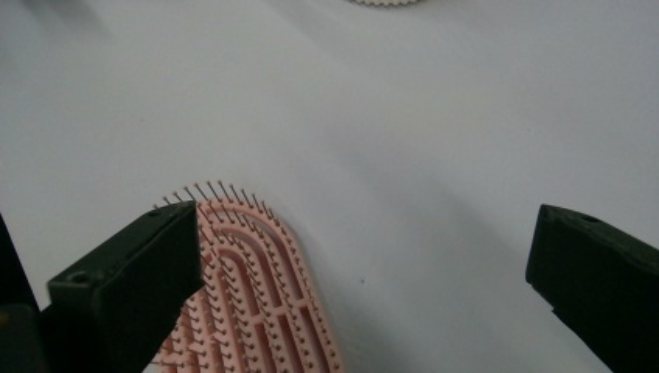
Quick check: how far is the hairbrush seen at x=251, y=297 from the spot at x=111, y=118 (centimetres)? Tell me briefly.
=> Just about 15.5 cm.
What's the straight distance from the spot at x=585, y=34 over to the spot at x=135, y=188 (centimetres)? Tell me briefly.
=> Roughly 31.0 cm in a straight line.
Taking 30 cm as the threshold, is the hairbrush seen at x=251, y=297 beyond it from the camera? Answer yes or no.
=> No.
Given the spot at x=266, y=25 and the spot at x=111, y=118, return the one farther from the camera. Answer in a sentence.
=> I'd go with the spot at x=266, y=25.
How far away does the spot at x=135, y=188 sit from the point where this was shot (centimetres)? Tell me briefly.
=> Maybe 18.8 cm.
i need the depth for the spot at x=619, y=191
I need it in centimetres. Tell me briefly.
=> About 17.5 cm from the camera.
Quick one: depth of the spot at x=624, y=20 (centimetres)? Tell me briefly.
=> Depth: 24.0 cm.
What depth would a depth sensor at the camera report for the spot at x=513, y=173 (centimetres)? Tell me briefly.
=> Somewhere near 18.2 cm.
